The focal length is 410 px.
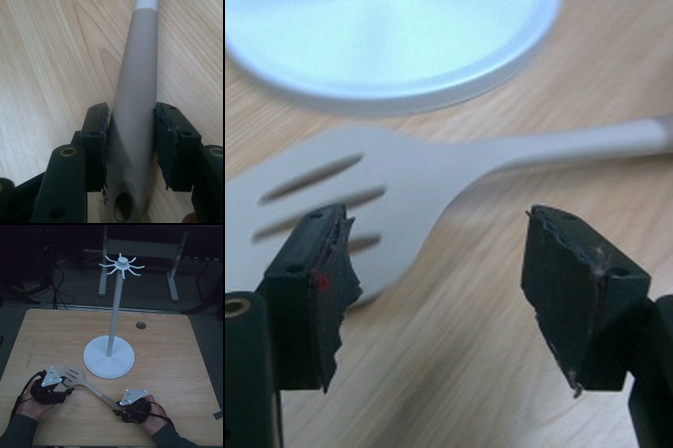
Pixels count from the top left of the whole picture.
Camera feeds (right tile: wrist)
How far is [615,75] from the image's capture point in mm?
225

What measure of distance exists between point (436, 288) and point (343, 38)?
0.495ft

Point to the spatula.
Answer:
(313, 200)

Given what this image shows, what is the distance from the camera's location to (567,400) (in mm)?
142

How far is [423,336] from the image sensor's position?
150mm

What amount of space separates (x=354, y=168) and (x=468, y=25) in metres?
0.11

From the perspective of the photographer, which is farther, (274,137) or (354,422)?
(274,137)

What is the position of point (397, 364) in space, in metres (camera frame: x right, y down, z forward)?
(-0.019, 0.051, 0.144)

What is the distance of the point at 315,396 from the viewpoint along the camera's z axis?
13.7cm

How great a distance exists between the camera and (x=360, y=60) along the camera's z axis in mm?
210

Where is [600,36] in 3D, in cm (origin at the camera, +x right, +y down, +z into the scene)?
(8.6, -10.7, 24.2)

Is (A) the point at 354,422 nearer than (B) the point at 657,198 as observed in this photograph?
Yes

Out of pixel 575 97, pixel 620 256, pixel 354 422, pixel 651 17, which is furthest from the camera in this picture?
pixel 651 17

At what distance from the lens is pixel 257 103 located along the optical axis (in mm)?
206

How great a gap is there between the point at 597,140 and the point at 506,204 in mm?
44

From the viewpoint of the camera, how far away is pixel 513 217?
178mm

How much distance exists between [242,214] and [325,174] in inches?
1.57

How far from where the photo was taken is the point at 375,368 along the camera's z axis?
5.64 inches
